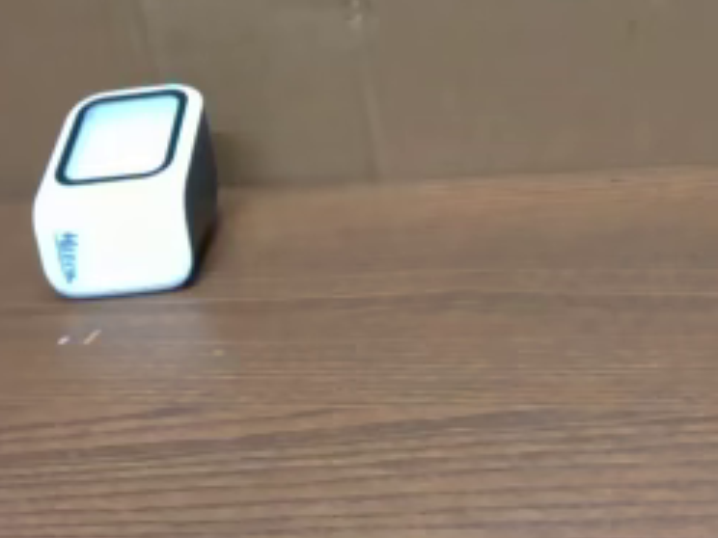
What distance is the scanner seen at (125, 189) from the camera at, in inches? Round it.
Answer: 21 inches
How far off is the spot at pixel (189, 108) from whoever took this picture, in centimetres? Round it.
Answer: 58 centimetres
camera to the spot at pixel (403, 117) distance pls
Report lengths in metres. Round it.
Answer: 0.63 metres
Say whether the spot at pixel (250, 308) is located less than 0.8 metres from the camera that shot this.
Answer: yes
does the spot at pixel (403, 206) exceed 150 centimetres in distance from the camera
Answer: no
